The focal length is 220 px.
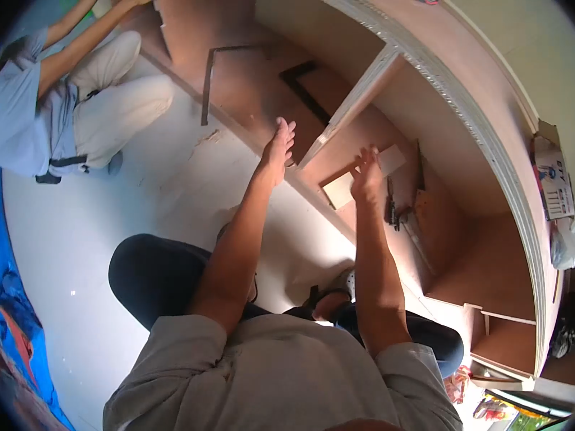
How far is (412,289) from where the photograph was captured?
712mm

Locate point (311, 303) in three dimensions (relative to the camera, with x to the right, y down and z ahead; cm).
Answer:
(5.3, 19.7, 46.8)

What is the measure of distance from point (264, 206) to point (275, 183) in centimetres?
5.9

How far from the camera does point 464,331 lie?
2.390 ft

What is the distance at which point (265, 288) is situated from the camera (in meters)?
0.719

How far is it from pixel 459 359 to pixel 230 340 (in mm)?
502

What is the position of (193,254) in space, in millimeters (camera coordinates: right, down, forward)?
(-176, 71, 384)

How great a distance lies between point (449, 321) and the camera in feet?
2.375

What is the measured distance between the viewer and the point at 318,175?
2.248ft

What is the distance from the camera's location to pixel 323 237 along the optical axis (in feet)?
2.548

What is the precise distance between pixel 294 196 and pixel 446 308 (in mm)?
828

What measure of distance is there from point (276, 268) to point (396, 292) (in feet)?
1.458

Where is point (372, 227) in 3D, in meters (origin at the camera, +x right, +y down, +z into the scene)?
(0.174, 0.024, 0.431)

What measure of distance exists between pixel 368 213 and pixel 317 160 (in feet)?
0.971

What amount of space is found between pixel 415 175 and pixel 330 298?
54.1 centimetres

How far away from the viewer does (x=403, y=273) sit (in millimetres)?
714

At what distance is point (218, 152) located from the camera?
0.773 metres

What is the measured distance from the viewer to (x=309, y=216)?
0.788 meters
